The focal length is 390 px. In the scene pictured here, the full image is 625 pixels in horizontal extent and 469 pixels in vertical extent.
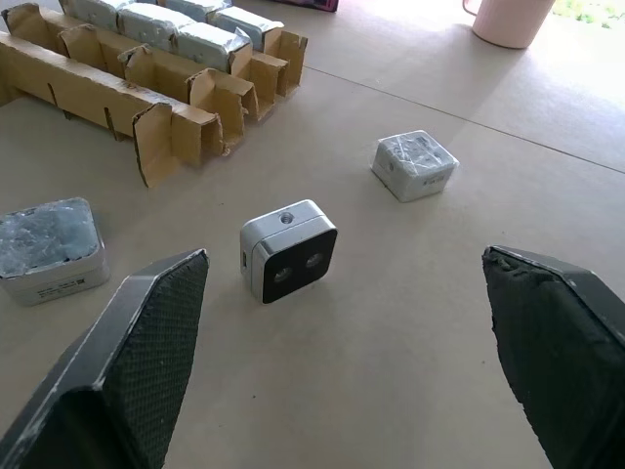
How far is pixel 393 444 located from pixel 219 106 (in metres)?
0.22

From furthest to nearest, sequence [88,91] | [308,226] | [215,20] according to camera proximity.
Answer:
[215,20] → [88,91] → [308,226]

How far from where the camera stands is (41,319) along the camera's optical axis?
6.74 inches

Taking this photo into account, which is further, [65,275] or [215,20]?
[215,20]

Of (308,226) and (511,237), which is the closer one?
(308,226)

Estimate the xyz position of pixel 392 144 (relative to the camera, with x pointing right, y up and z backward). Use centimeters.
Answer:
(5.6, 6.1, -26.3)

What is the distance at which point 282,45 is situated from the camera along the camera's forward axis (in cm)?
30.1

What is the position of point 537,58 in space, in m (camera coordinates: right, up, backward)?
(0.275, 0.212, -0.460)

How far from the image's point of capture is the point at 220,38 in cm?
26.3

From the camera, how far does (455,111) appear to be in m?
0.35

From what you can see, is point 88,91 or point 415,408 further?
point 88,91

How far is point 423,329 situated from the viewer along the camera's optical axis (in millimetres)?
194

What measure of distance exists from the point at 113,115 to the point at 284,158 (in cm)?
11.3

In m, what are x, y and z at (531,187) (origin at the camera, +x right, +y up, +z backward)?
(0.169, 0.035, -0.292)

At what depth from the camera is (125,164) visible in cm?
24.3

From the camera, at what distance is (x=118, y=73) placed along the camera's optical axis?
10.76 inches

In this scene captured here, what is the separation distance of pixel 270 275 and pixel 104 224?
0.341 ft

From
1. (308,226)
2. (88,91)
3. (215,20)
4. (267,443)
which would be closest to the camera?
(267,443)

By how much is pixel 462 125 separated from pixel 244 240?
0.25m

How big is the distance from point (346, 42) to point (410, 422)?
0.38m

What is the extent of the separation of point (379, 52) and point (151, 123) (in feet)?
0.93

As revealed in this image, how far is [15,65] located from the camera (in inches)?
9.72

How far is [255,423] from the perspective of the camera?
0.15 m
